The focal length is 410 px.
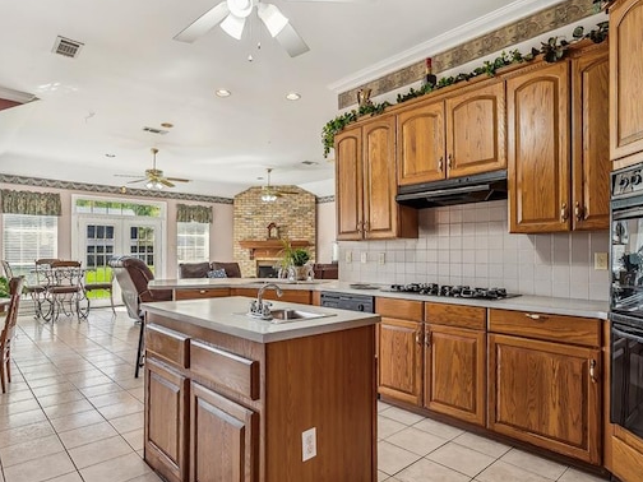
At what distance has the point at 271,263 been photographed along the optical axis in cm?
1055

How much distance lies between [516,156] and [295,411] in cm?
214

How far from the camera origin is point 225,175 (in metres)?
9.25

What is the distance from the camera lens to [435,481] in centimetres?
211

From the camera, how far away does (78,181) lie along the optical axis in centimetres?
841

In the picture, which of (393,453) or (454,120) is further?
(454,120)

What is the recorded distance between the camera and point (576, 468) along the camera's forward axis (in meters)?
2.22

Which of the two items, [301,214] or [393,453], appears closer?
[393,453]

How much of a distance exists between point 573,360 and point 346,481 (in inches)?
54.0

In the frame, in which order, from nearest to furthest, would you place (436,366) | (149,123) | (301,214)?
(436,366) < (149,123) < (301,214)

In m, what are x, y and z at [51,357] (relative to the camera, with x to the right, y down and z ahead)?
(-3.02, 1.31, 4.63)

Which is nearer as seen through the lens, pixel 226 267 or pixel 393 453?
pixel 393 453

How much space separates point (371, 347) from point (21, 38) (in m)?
3.66

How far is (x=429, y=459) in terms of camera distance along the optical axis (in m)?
2.33

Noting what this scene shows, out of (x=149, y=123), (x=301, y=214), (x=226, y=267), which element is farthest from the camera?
(x=301, y=214)

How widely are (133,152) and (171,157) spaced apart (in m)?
0.65

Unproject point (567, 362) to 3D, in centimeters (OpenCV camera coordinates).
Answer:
(132, 65, 221)

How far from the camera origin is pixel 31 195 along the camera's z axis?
7.79 metres

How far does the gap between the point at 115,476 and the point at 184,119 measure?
14.2 feet

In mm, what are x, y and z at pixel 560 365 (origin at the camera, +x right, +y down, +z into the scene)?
(1296, 674, 2227)

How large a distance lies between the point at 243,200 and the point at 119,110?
5.77 m

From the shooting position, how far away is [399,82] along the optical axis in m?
3.77

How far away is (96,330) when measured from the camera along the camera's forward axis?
20.4 feet
